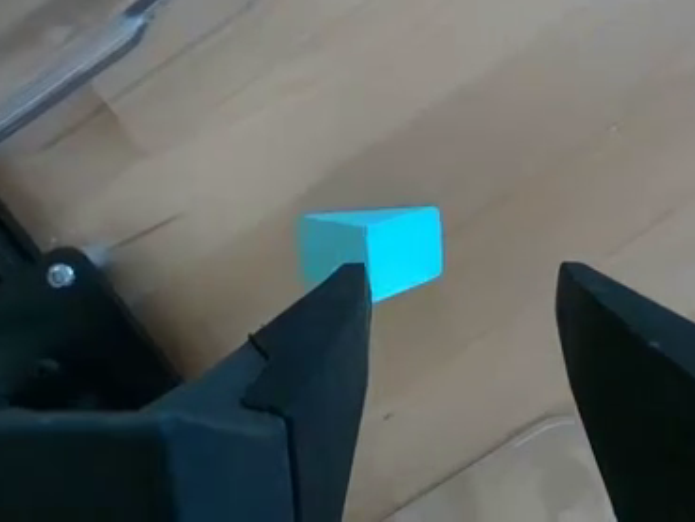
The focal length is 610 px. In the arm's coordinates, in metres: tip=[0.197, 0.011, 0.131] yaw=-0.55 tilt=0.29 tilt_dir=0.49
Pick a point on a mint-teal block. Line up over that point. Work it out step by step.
Mint-teal block: at (384, 239)
Spot straight below the gripper: (378, 210)
Offset right in the picture ≈ 0.001 m
Offset up in the picture ≈ -0.010 m
Picture right, in the arm's axes = (cos(yaw), sin(yaw)) = (cos(-0.55), sin(-0.55)) = (0.853, -0.523)
Picture up, in the arm's axes = (-sin(yaw), cos(yaw)) = (0.523, 0.853)
Move = offset right * picture right + offset up * picture up = 0.001 * (0.853, -0.523) + (-0.010) * (0.523, 0.853) = (-0.004, -0.009) m
New position = tip + move = (0.197, 0.011) + (-0.004, -0.009) = (0.193, 0.002) m
Length of the move = sqrt((-0.004)^2 + (-0.009)^2) = 0.010 m
Lined up already (within 0.02 m)? 0.010 < 0.02, so yes
